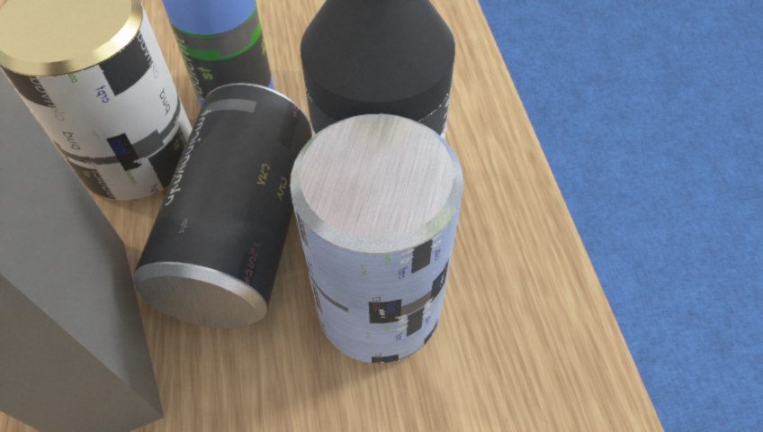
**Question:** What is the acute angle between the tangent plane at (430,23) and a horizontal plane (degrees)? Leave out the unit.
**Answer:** 58

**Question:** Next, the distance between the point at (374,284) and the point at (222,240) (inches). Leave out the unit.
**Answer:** 3.4

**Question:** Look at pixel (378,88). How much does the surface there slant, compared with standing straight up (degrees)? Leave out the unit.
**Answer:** 32

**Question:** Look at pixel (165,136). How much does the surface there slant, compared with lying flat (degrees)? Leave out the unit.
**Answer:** 90

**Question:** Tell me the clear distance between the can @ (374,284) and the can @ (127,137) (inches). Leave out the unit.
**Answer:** 4.6

